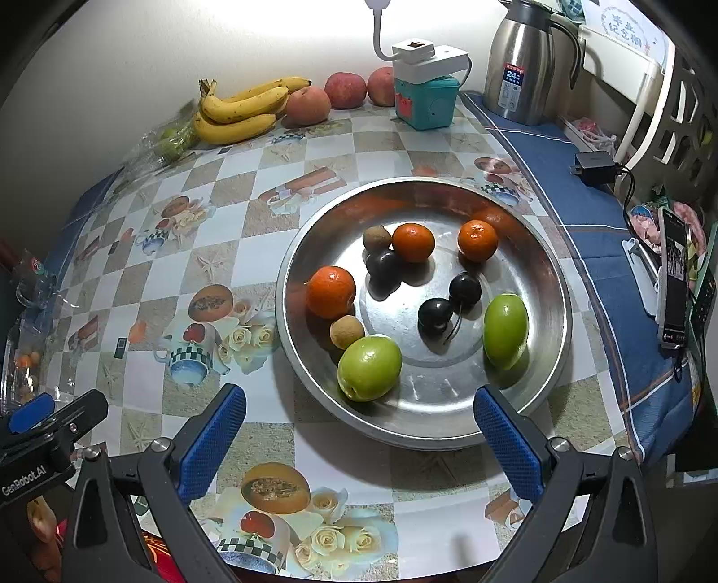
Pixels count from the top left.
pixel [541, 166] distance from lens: 301 mm
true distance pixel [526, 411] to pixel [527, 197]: 258 mm
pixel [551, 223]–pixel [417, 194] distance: 167 mm
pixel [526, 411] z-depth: 146 mm
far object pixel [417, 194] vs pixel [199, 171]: pixel [199, 171]
